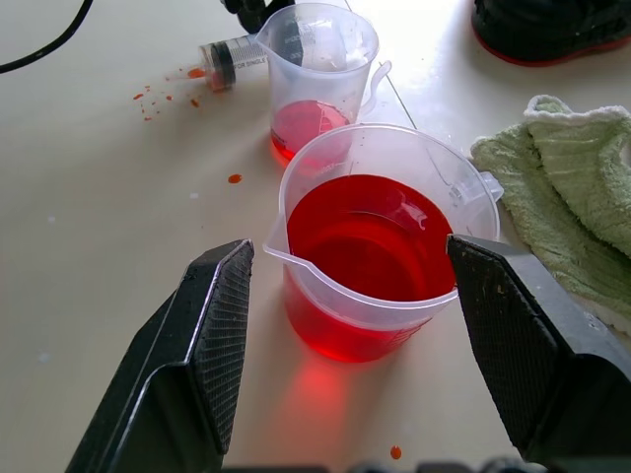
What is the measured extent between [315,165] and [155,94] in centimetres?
22.6

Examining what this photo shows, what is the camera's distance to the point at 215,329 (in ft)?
0.228

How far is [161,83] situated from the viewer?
0.354 meters

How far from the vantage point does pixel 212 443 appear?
0.070m

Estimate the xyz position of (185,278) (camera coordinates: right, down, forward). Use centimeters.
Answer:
(-2.3, 0.8, 7.6)

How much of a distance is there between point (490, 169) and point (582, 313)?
0.889 feet

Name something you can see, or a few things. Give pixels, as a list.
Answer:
- larger spouted beaker (381, 245)

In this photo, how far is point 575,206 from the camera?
0.278 m

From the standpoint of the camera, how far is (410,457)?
21.6cm

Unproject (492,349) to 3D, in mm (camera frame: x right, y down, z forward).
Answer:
(38, 22, 78)

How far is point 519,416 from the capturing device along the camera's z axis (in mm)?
70

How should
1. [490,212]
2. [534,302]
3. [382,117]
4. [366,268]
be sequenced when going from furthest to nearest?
[382,117] > [366,268] > [490,212] > [534,302]

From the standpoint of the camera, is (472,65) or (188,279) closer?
(188,279)

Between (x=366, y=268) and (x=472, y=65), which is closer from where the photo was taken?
(x=366, y=268)

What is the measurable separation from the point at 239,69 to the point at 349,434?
318 millimetres

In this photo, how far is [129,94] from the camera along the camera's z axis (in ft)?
1.129

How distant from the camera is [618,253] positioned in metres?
0.277

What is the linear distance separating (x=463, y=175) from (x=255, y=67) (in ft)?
0.851
